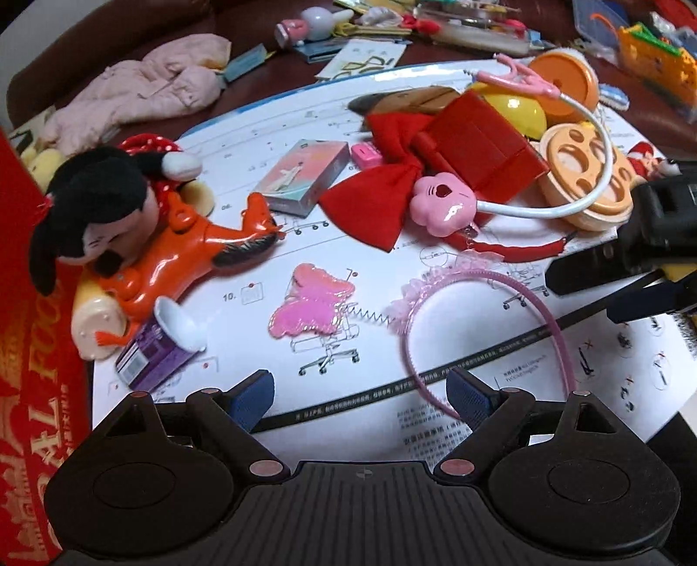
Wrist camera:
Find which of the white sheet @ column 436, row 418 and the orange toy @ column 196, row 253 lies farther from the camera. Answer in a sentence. Of the white sheet @ column 436, row 418 and the orange toy @ column 196, row 253, the one sitting further away is the orange toy.
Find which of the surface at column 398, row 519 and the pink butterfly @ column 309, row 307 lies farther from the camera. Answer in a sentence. Of the surface at column 398, row 519 and the pink butterfly @ column 309, row 307, the one sitting further away is the pink butterfly @ column 309, row 307.
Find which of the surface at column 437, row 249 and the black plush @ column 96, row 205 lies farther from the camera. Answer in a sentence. Of the surface at column 437, row 249 and the black plush @ column 96, row 205, the one sitting further away is the surface at column 437, row 249.
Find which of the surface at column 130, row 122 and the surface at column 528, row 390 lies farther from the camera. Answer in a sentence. Of the surface at column 130, row 122 and the surface at column 528, row 390, the one sitting further away is the surface at column 130, row 122.
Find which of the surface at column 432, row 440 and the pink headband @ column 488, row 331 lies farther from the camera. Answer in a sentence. Of the surface at column 432, row 440 and the pink headband @ column 488, row 331, the one sitting further away is the pink headband @ column 488, row 331.
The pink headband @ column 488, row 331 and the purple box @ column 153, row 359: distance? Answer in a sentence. The direct distance between the pink headband @ column 488, row 331 and the purple box @ column 153, row 359 works out to 22.8cm.
